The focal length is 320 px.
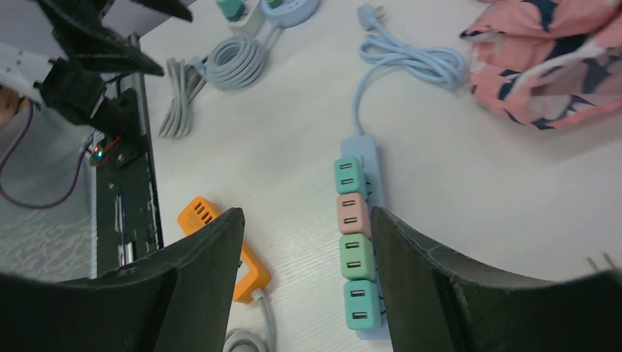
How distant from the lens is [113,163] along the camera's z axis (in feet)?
1.883

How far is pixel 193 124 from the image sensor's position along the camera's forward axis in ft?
1.838

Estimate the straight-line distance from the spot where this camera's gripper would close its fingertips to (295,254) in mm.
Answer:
254

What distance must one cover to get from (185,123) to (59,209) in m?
0.295

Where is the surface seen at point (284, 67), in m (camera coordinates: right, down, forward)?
(-0.042, -0.187, 0.539)

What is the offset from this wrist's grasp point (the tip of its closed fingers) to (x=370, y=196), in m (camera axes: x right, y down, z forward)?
(0.070, 0.005, 0.207)

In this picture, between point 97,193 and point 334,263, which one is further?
point 97,193

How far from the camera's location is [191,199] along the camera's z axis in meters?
0.486

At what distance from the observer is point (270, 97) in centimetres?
52.0

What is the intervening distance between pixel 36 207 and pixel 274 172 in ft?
1.678

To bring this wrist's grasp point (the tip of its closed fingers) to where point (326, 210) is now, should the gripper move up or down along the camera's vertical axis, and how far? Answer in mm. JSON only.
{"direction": "down", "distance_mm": 26}

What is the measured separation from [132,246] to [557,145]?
0.577m

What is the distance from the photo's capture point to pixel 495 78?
0.361m

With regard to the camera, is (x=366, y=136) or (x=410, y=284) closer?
(x=410, y=284)

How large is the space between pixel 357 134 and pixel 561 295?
1.290ft

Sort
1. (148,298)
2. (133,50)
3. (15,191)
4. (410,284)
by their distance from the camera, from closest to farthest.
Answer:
(148,298), (410,284), (133,50), (15,191)

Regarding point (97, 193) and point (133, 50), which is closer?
point (133, 50)

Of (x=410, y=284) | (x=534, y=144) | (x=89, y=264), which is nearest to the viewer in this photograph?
(x=410, y=284)

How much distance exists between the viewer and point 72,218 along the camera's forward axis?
0.560 meters

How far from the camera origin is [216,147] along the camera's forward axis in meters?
0.515

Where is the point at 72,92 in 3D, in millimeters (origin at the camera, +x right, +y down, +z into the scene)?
(-374, -134, 497)

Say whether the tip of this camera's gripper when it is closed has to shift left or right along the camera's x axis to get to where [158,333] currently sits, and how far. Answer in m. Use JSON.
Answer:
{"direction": "left", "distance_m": 0.030}

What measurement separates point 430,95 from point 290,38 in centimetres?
27.9

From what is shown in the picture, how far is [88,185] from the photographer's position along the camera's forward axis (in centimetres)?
58.4

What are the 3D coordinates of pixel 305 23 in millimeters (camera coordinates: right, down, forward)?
(-7, -277, 568)

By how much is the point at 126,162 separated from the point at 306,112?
1.114ft

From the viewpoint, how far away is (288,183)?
1.436 ft
